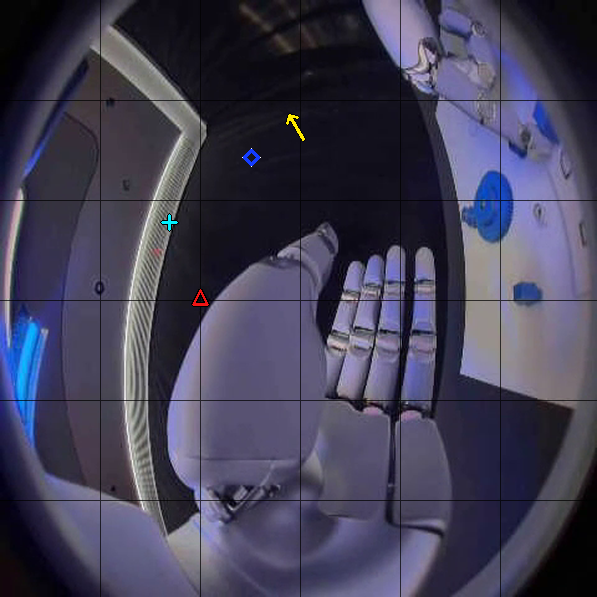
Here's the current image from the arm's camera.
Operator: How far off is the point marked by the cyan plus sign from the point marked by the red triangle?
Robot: Looks like 721 mm.
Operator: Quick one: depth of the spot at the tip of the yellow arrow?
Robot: It's 835 mm away.
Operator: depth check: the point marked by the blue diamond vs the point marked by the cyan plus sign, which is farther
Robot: The point marked by the cyan plus sign, by depth.
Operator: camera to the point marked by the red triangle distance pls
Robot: Roughly 731 mm.
